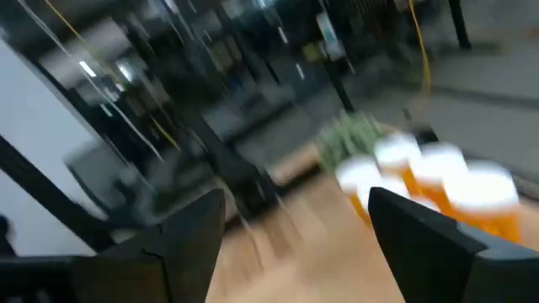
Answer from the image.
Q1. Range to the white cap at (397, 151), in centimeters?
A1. Approx. 30.6 cm.

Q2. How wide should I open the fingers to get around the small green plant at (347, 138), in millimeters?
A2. Approx. 141 mm.

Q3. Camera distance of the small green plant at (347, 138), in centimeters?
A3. Approx. 57.8 cm.

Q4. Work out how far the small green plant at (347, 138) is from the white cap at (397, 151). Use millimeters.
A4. Approx. 274 mm.

